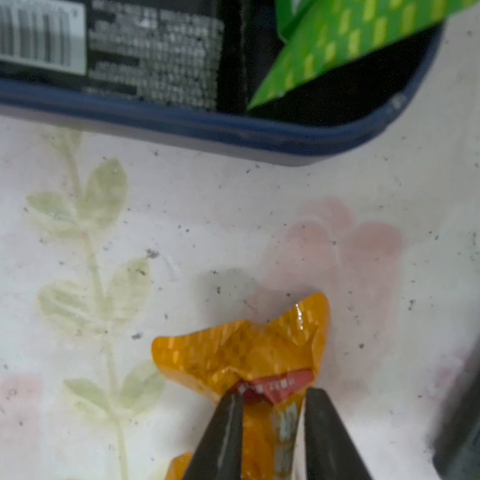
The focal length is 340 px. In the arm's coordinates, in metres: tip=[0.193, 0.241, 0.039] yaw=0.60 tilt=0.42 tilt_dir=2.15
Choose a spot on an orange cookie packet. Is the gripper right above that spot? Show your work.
Orange cookie packet: at (246, 356)
Going straight down, the gripper lands at: (272, 410)
Error right in the image ≈ -0.008 m
Error up in the image ≈ 0.014 m
Image right, in the arm's axes = (cos(yaw), sin(yaw)) = (cos(0.60), sin(0.60)) = (0.825, 0.565)
Image up, in the arm's axes = (-sin(yaw), cos(yaw)) = (-0.565, 0.825)
Move = error right × image right + error up × image up = -0.008 × (0.825, 0.565) + 0.014 × (-0.565, 0.825) = (-0.015, 0.007) m
Goal = tip + move = (0.193, 0.241) + (-0.015, 0.007) = (0.178, 0.248) m
Length of the move = √((-0.015)² + 0.007²) = 0.017 m
Lined up (within 0.02 m)? 0.017 < 0.02, so yes
